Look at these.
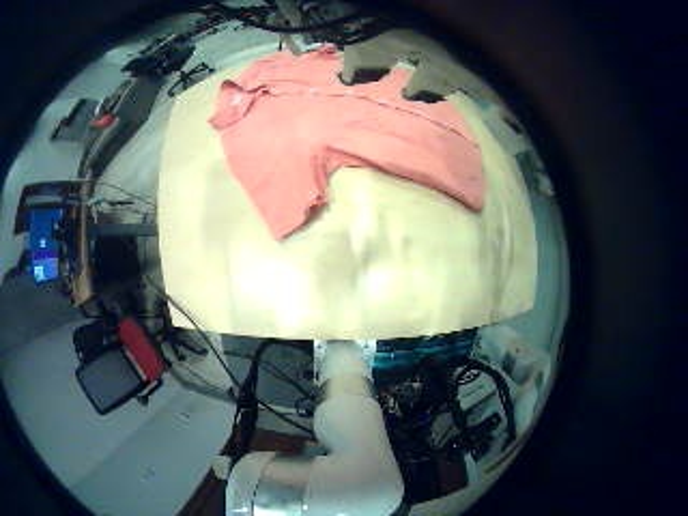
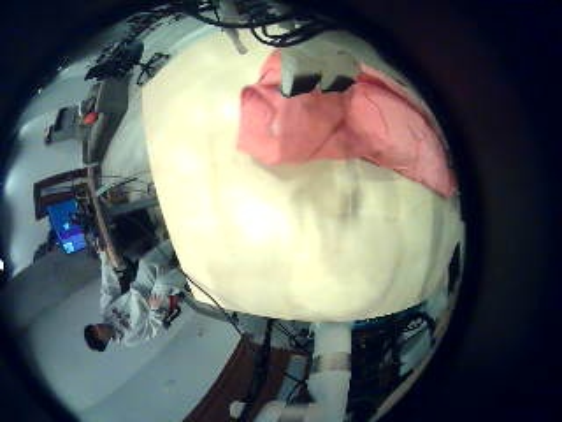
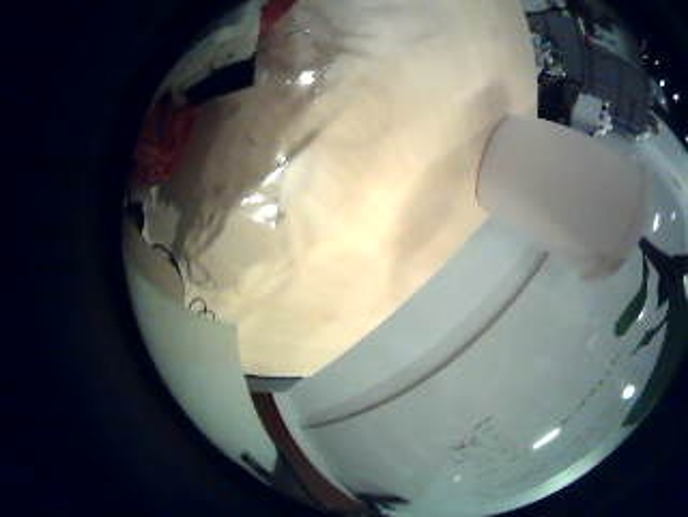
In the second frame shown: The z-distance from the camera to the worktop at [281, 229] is 21.2 centimeters.
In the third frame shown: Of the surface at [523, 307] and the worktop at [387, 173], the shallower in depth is the worktop at [387, 173].
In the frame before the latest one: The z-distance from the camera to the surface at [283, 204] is 19.7 centimeters.
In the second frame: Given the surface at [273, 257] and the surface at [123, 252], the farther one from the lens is the surface at [123, 252].
